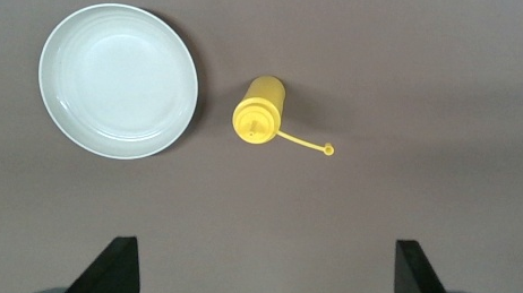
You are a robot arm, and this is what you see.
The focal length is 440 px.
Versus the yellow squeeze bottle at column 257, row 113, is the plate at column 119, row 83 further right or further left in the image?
Left
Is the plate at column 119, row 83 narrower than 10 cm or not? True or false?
False
